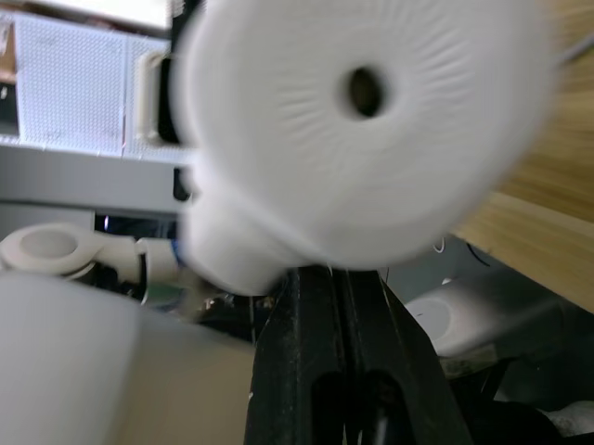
What's the z-distance of the point at 363,180 from the camera? No need to be exact. 6 centimetres
For this image, determine the depth of the point at 318,325. No need to be exact. 6 centimetres
Guess how far the point at 358,278 is from the lens. No need to be exact. 7 centimetres
the depth at the point at 230,225? No need to be exact. 7 centimetres
I'd like the distance from the camera to the point at 441,193. No need to be exact. 6 centimetres
Please report the distance between the lens and the point at 343,122. No need to be exact. 6 centimetres
